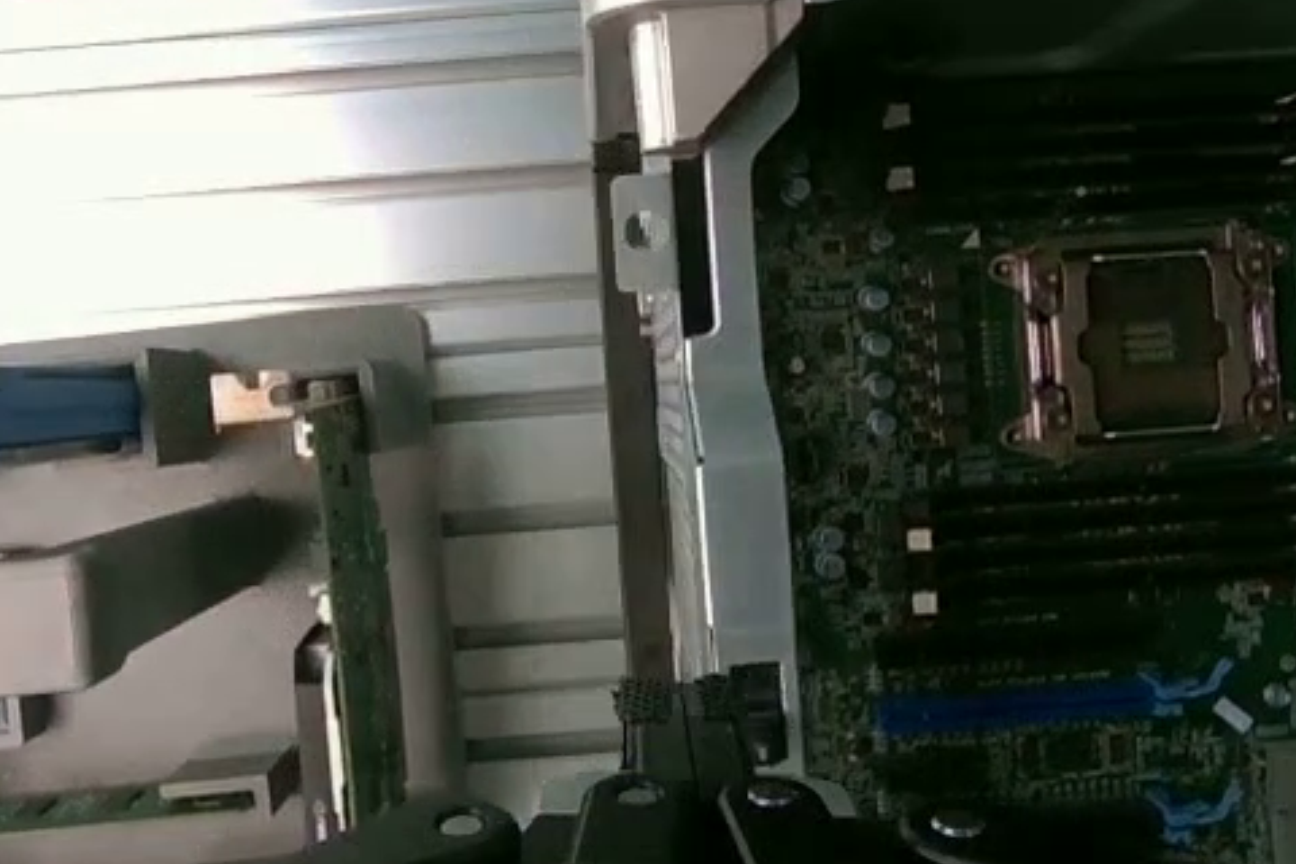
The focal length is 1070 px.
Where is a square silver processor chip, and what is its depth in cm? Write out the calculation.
Location: (1148, 328)
Opposite edges: (1025, 352), (1276, 331)
Size in pixels = sqrt((1276 - 1025)^2 + (352 - 331)^2) = 252 px
Real size: about 8.4 cm
Distance from the camera = focal length * real size / size in pixels = 1070 * 8.4 / 252 = 35.7 cm
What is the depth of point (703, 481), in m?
0.202
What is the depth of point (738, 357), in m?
0.218
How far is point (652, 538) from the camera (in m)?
0.352
